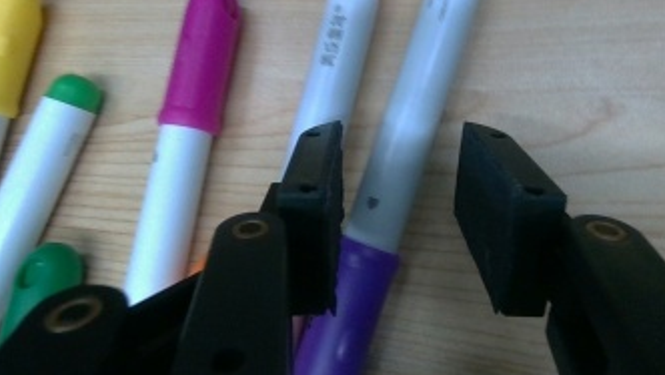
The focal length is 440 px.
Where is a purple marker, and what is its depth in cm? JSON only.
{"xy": [415, 101], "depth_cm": 11.2}
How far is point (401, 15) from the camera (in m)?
0.133
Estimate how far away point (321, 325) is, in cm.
10.3
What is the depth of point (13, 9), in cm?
14.5
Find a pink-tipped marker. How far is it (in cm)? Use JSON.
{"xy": [329, 51], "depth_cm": 11.8}
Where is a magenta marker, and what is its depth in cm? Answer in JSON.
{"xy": [189, 101], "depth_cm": 12.3}
